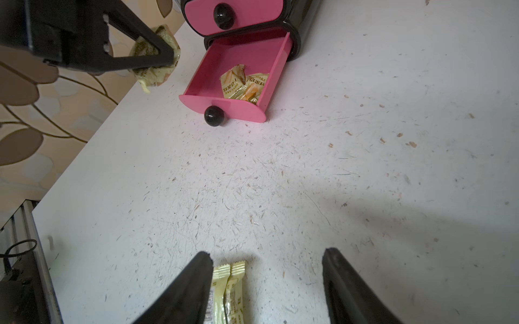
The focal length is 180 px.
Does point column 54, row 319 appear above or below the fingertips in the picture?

below

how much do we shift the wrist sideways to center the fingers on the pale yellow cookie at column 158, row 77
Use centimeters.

left: 13 cm

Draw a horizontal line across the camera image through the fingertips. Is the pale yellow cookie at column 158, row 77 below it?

no

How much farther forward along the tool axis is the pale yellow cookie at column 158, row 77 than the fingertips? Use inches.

7 in

